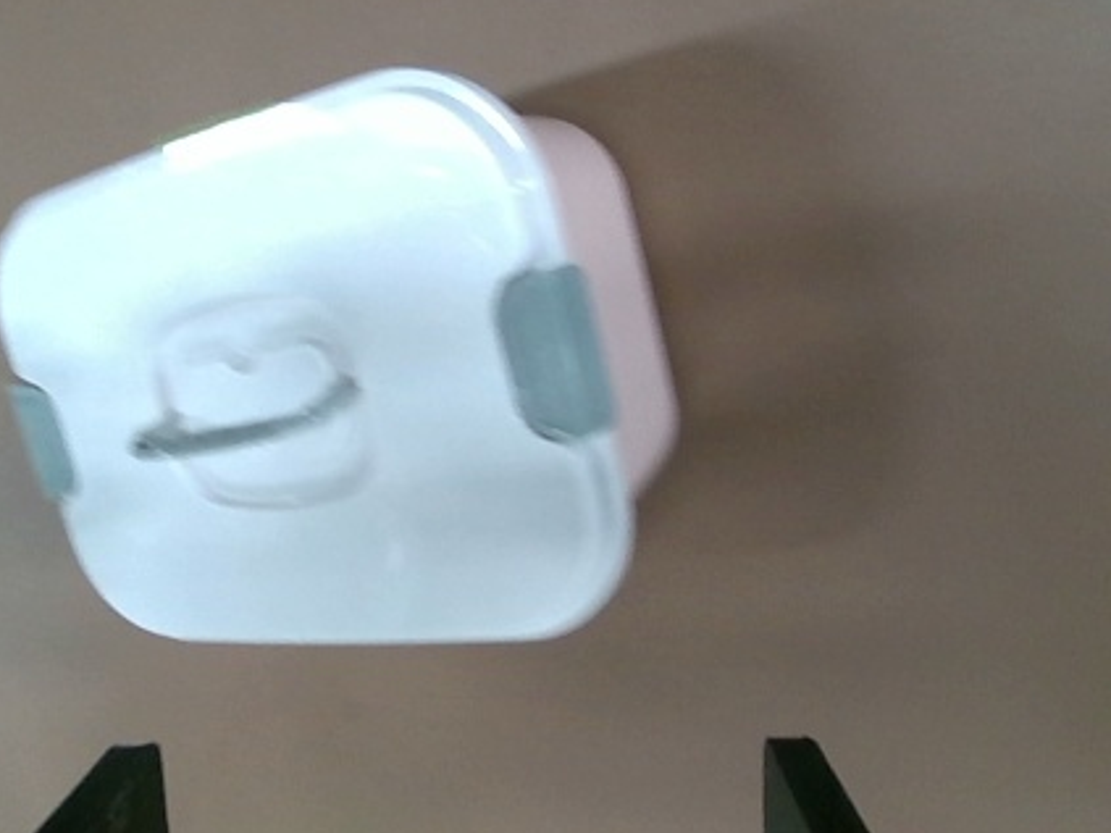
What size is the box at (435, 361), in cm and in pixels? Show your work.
Real size ≈ 34.1 cm
Edges: (33, 459), (656, 308)
Size in the image = √((656 − 33)² + (459 − 308)²) = 641 px
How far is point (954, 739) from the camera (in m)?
0.509
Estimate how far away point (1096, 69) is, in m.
0.405
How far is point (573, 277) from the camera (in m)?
0.380
